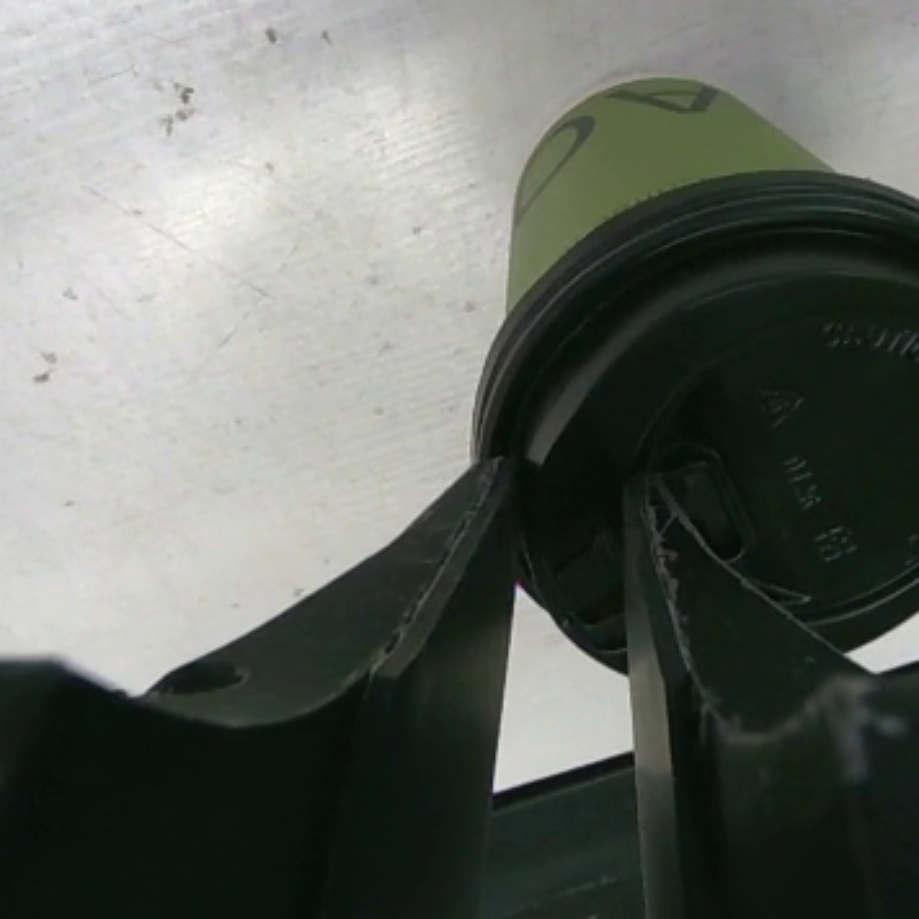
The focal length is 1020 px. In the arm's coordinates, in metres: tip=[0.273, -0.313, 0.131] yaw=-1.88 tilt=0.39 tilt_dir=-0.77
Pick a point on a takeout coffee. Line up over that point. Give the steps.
Takeout coffee: pixel (646, 169)
Where the gripper would land: (567, 489)
Error right in the picture ≈ 0.020 m
Error up in the picture ≈ 0.034 m
Picture right, in the arm's axes = (cos(yaw), sin(yaw)) = (cos(-1.88), sin(-1.88)) = (-0.304, -0.953)
Picture up, in the arm's axes = (-sin(yaw), cos(yaw)) = (0.953, -0.304)
Move = error right · picture right + error up · picture up = 0.020 · (-0.304, -0.953) + 0.034 · (0.953, -0.304) = (0.026, -0.029) m
Goal = tip + move = (0.273, -0.313) + (0.026, -0.029) = (0.299, -0.342) m
Distance to move = √(0.026² + (-0.029)²) = 0.039 m
Lined up already (within 0.02 m)? 0.039 ≥ 0.02, so no
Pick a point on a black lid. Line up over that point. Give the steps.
Black lid: pixel (814, 442)
Where the gripper would land: (567, 489)
Error right in the picture ≈ 0.037 m
Error up in the picture ≈ 0.006 m
Picture right, in the arm's axes = (cos(yaw), sin(yaw)) = (cos(-1.88), sin(-1.88)) = (-0.304, -0.953)
Picture up, in the arm's axes = (-sin(yaw), cos(yaw)) = (0.953, -0.304)
Move = error right · picture right + error up · picture up = 0.037 · (-0.304, -0.953) + 0.006 · (0.953, -0.304) = (-0.006, -0.037) m
Goal = tip + move = (0.273, -0.313) + (-0.006, -0.037) = (0.267, -0.350) m
Distance to move = √((-0.006)² + (-0.037)²) = 0.037 m
Lined up already (within 0.02 m)? 0.037 ≥ 0.02, so no
